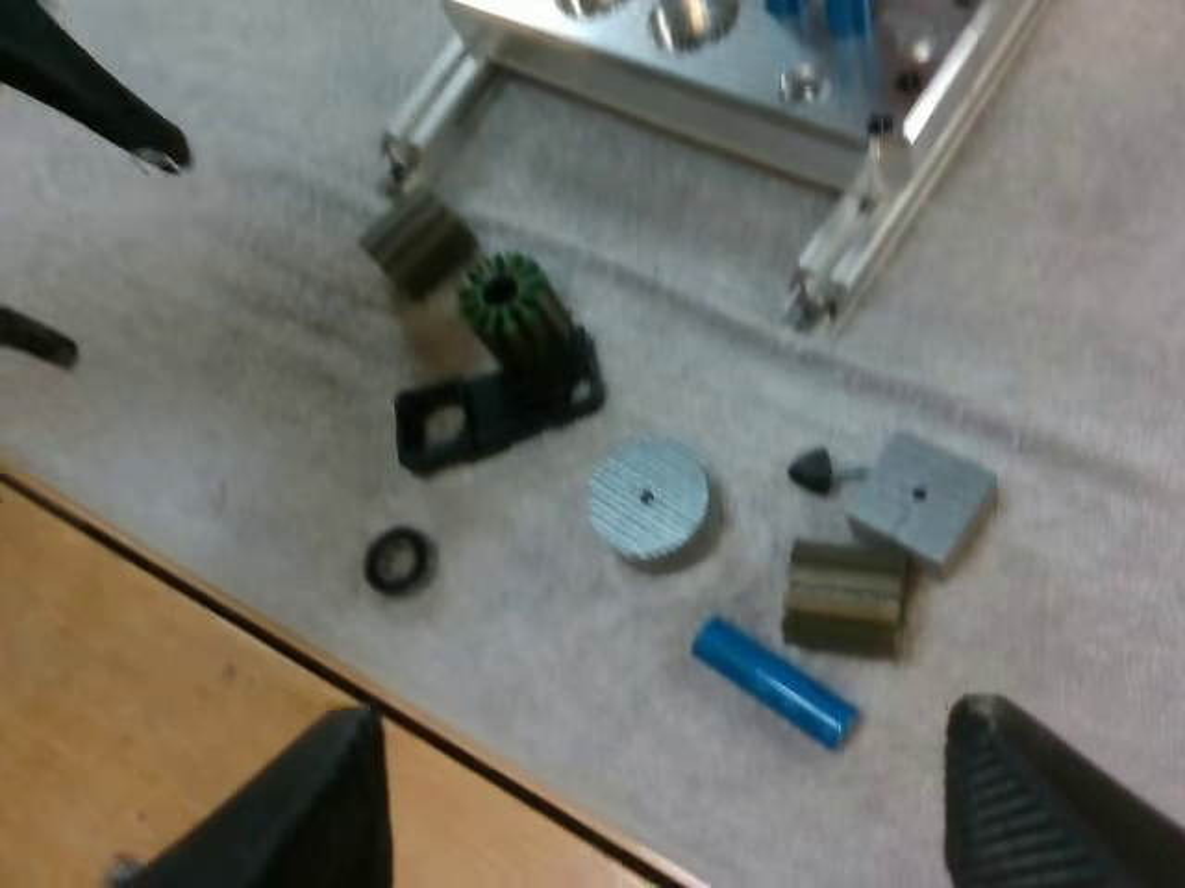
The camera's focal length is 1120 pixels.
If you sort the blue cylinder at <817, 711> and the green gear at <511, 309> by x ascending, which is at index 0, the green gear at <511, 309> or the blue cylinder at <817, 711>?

the green gear

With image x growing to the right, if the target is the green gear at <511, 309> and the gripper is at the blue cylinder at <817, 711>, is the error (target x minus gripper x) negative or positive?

negative

